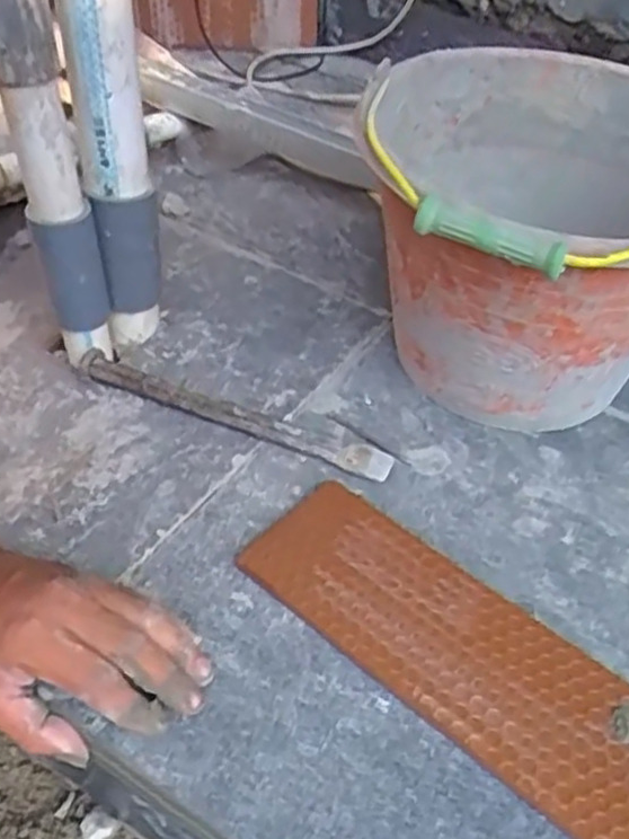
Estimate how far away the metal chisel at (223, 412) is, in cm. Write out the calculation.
Endpoints: (86, 353), (392, 464)
Physical size ≈ 23.2 cm
Size in the image = √((392 − 86)² + (464 − 353)²) = 326 px
Focal length ≈ 750 px
Distance from the camera = focal length × physical size / size in the image = 750 × 23.2 / 326 = 53.4 cm
